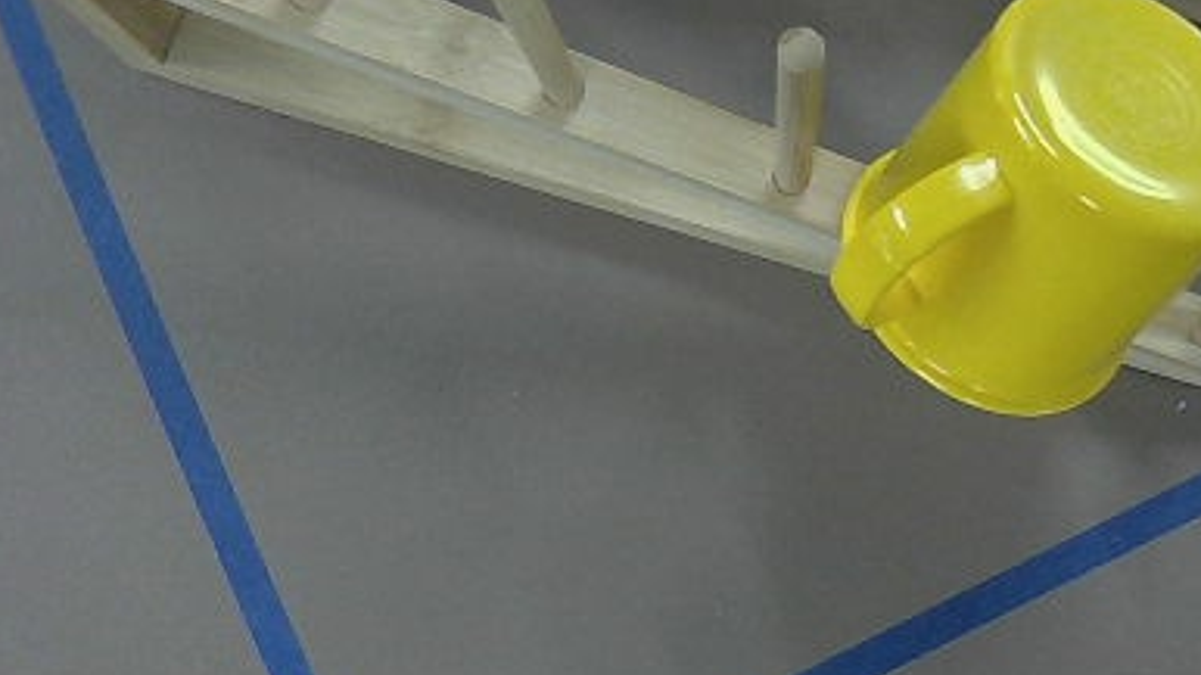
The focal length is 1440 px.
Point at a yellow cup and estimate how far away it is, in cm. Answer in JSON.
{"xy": [1084, 166], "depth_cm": 27.6}
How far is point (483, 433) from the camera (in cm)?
38.1
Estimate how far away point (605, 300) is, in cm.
38.7
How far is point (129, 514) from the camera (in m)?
0.38
